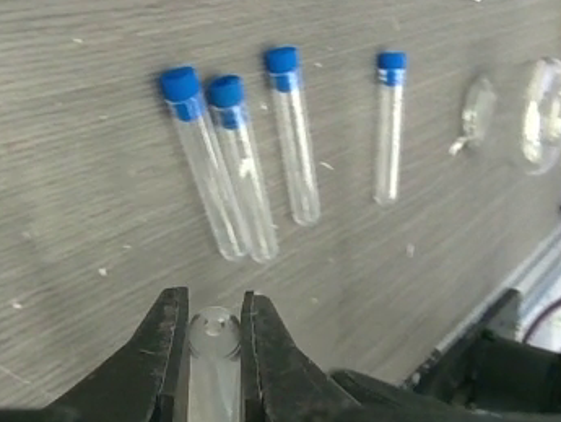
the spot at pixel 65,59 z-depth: 19.6 centimetres
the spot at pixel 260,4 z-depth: 26.7 centimetres
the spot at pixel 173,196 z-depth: 24.3 centimetres
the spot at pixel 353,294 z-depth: 37.1 centimetres
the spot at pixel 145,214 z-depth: 23.3 centimetres
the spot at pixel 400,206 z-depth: 40.1 centimetres
